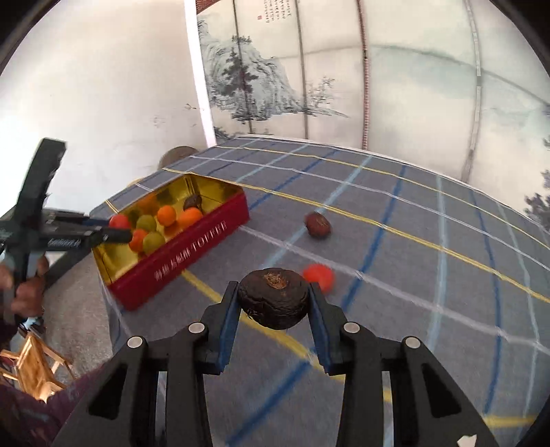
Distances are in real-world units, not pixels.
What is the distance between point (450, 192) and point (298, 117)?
1.082 metres

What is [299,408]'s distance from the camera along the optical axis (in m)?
0.124

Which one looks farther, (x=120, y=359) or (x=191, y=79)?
(x=191, y=79)

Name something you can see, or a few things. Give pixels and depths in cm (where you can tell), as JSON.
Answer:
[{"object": "brown date", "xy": [318, 224], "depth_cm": 27.1}, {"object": "dark brown round fruit", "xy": [273, 303], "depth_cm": 9.6}, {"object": "wooden chair", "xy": [34, 364]}, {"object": "small red fruit", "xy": [317, 276]}]

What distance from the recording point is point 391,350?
2.51 inches

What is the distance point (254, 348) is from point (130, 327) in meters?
0.150

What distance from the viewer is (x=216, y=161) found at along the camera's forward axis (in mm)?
583

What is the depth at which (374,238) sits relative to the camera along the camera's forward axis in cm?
27.0

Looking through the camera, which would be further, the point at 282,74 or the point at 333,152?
the point at 282,74

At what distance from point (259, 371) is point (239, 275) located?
11.5cm

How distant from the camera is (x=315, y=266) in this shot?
210 millimetres

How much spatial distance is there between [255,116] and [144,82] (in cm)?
100.0

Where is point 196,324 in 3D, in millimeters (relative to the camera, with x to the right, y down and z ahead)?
(-31, 36, 77)

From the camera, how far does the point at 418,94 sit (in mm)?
547

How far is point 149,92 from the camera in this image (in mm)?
1214

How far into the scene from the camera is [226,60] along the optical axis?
3.908 ft

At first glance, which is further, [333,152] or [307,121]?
[307,121]

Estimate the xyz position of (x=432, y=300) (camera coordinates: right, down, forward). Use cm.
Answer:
(17.9, 7.4, 18.0)
